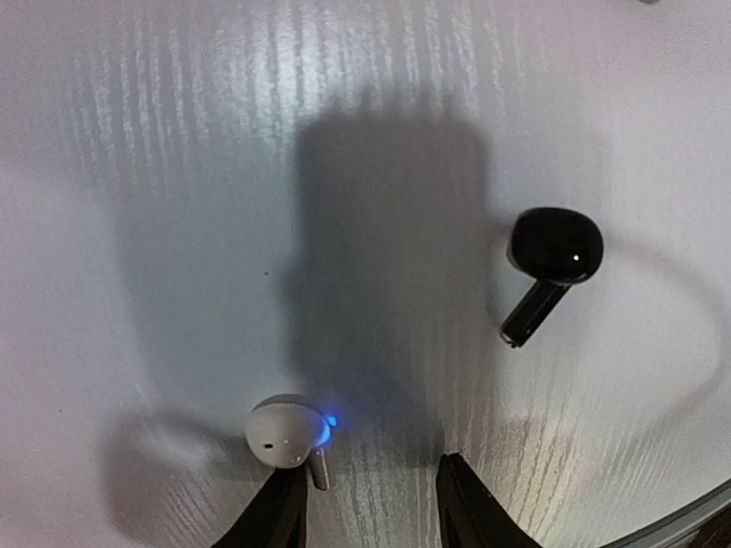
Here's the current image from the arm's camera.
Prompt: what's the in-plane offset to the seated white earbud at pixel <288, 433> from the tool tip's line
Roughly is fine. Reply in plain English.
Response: Go 19 millimeters left and 20 millimeters up.

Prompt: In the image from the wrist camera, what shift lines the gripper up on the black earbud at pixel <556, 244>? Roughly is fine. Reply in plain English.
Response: Shift 35 millimeters right and 63 millimeters up.

